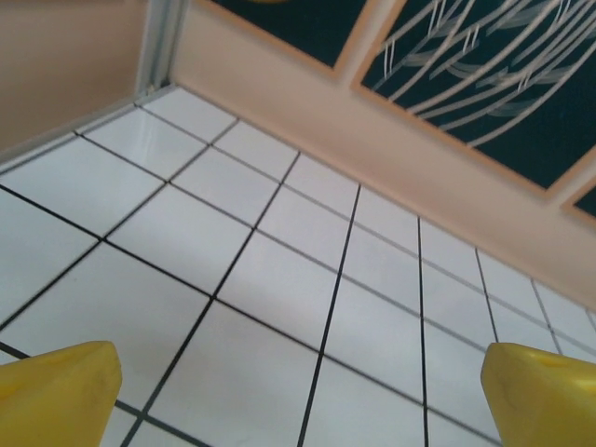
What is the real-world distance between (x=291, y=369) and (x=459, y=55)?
42.5cm

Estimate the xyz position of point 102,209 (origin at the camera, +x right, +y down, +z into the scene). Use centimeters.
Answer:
(-16.6, -1.3, 31.4)

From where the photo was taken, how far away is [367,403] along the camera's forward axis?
0.287m

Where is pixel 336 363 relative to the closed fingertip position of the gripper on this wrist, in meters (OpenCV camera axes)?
(0.032, 0.079, 0.208)

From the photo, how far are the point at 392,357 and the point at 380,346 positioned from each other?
1.4 cm

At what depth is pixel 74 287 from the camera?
0.839 feet

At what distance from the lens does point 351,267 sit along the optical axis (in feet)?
1.308

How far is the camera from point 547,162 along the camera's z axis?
50.1cm

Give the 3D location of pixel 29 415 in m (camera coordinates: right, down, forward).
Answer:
(-0.048, 0.034, 0.065)

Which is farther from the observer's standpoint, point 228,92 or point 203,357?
point 228,92

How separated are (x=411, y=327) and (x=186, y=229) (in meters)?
0.240

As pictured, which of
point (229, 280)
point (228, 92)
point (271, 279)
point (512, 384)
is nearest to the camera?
point (512, 384)

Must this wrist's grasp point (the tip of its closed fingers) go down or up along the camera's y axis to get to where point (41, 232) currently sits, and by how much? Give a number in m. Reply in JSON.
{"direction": "up", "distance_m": 0.029}

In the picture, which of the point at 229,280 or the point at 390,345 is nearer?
the point at 229,280

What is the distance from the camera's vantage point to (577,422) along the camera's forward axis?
63mm

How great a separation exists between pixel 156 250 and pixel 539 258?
57.1 cm

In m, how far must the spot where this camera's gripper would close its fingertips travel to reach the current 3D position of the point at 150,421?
0.172

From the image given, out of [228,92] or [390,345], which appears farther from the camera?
[228,92]

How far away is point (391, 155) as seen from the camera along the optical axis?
0.551 m

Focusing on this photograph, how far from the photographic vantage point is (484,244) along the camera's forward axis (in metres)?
0.572

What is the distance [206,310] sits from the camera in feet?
0.942

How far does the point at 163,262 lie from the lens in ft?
0.991

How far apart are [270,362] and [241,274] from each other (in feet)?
0.273

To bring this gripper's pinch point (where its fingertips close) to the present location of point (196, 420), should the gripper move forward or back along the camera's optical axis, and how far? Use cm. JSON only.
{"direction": "forward", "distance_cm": 13.4}

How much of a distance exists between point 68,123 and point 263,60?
0.894 feet

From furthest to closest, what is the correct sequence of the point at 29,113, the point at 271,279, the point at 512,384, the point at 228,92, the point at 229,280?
the point at 228,92 → the point at 29,113 → the point at 271,279 → the point at 229,280 → the point at 512,384

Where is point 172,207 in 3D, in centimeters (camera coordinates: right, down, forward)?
(-11.8, -1.8, 35.2)
